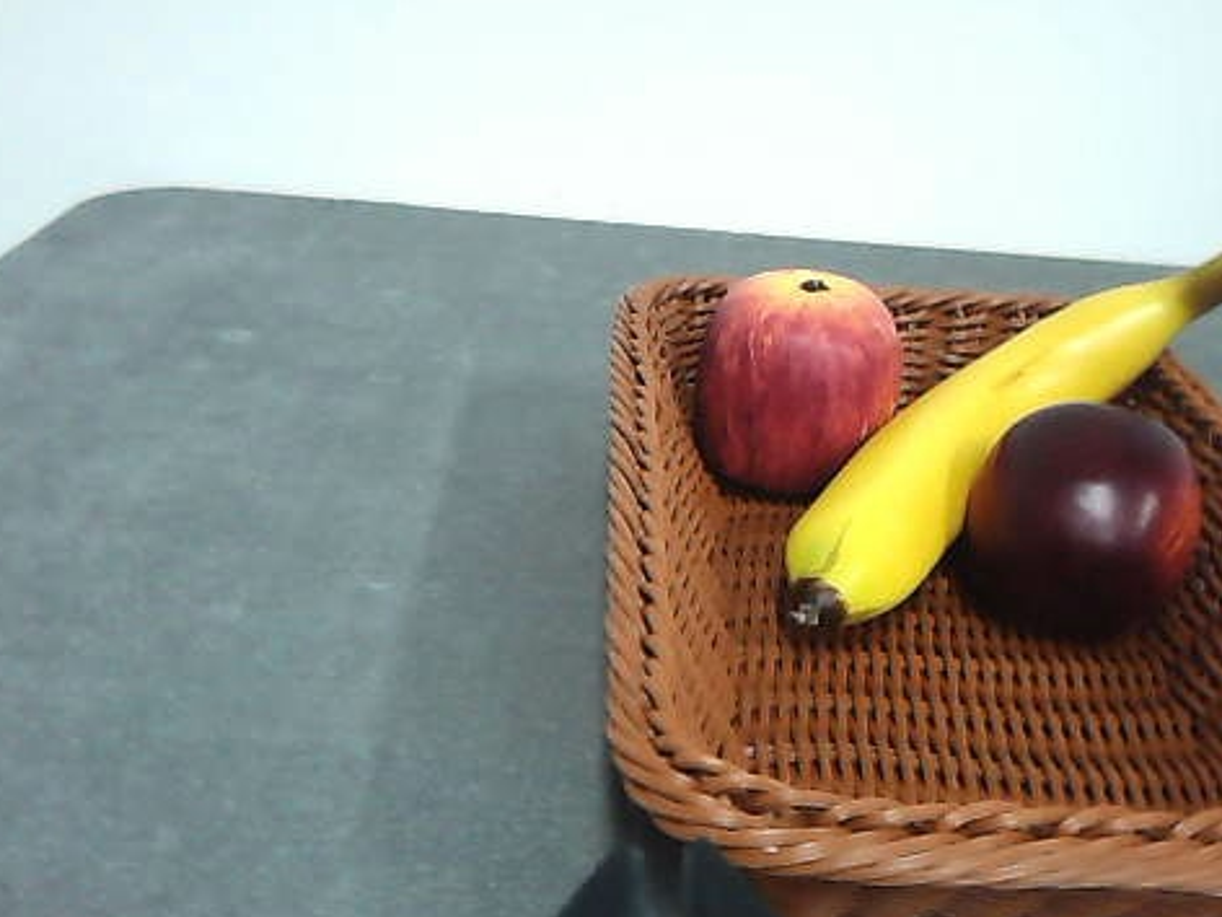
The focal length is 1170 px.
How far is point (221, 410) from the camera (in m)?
0.451
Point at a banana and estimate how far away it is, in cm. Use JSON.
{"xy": [884, 521], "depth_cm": 33.1}
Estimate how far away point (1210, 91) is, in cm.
66.6
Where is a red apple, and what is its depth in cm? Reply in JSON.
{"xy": [803, 353], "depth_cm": 37.0}
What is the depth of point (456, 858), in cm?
27.1
